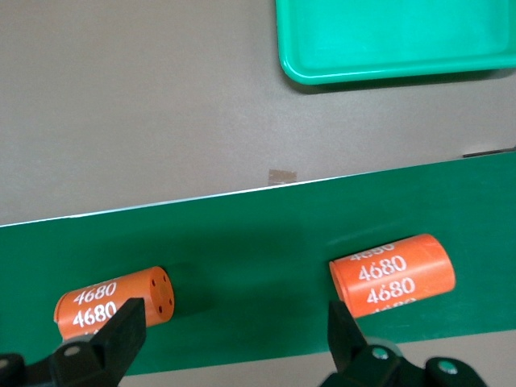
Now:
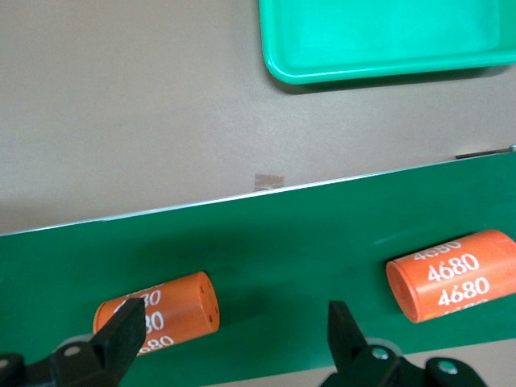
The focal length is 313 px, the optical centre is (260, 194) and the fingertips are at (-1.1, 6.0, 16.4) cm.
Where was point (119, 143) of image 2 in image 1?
[142, 139]
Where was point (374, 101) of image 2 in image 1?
[385, 101]
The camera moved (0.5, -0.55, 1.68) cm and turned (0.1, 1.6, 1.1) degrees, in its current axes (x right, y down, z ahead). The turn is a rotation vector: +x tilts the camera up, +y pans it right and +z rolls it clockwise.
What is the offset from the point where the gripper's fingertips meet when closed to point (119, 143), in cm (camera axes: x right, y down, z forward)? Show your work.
In image 1: (142, 139)
Lens distortion: small
With the camera's turn undone = (142, 139) rotated by (-0.1, -1.6, -1.1) degrees = (131, 141)
Parallax in x = 131 - 119 = 12 px
Pixels from centre = 131 - 260 = -129 px
Depth = (focal length * move right - pixels from centre * move ahead) / parallax = (313 * 0.5 - (-129) * 1.68) / 12 = (156.5 - (-216.72)) / 12 = 373.22 / 12 = 31.1 cm
Right of the camera = (x - centre x) * depth / focal length = (119 - 260) * 31.1 / 313 = -14.0 cm
Down from the camera = (y - centre y) * depth / focal length = (143 - 194) * 31.1 / 313 = -5.1 cm
From the fingertips = (right, down, depth) - fingertips = (-14.0, -5.1, 31.1) - (-1.1, 6.0, 16.4) = (-12.9, -11.1, 14.7) cm
Would the fingertips close on that exact spot? no
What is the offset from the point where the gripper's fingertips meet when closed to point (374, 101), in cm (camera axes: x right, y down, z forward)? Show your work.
In image 1: (385, 101)
Lens distortion: small
With the camera's turn undone = (385, 101) rotated by (-0.1, -1.6, -1.1) degrees = (373, 100)
Parallax in x = 373 - 374 = -1 px, too small to triangulate
Depth: about 30.8 cm
Right of the camera: about 11.3 cm
Down from the camera: about -9.3 cm
From the fingertips = (right, down, depth) - fingertips = (11.3, -9.3, 30.8) - (-1.1, 6.0, 16.4) = (12.4, -15.3, 14.4) cm
Would the fingertips close on that exact spot? no
